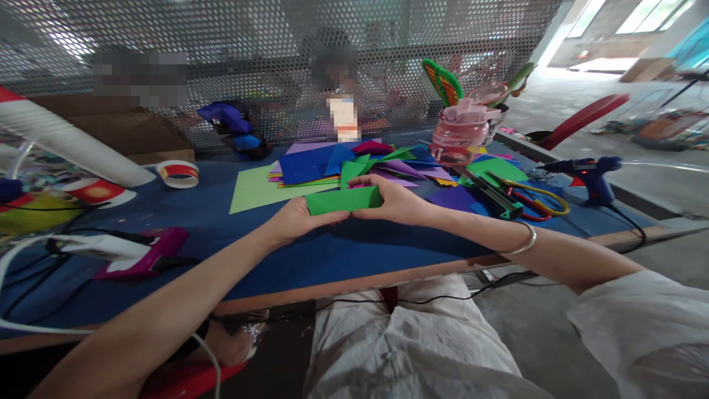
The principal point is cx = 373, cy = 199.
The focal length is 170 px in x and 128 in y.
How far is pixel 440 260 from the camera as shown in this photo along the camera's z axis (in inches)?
9.89

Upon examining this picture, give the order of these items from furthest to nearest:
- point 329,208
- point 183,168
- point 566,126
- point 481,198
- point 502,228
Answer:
point 566,126 > point 183,168 > point 481,198 > point 329,208 > point 502,228

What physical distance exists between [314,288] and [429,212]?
0.20m

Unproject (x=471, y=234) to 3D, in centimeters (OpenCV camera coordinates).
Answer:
(12.1, 5.7, 21.5)

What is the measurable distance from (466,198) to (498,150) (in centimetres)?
28.4

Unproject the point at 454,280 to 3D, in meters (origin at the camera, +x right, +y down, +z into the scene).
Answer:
(0.223, 0.300, 0.484)

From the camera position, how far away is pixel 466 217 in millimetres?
214

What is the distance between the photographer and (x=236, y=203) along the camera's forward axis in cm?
37.3

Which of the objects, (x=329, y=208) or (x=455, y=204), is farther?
(x=455, y=204)

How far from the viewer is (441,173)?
15.37 inches

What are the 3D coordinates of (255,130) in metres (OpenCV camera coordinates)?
(-0.341, -0.261, 0.498)

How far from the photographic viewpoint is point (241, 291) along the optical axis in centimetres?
22.5

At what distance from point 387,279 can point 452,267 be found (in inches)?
3.64

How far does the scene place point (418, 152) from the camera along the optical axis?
0.45 meters

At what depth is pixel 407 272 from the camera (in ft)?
0.78

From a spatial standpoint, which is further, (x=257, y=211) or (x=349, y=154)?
(x=349, y=154)

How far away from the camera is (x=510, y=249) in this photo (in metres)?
0.21

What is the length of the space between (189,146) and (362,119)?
1.805 ft

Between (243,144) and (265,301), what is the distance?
0.50 meters

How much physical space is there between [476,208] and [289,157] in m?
0.51

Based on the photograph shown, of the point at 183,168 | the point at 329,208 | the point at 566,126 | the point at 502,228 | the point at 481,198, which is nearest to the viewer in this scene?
the point at 502,228

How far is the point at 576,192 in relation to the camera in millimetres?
339

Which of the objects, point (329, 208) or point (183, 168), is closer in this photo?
point (329, 208)
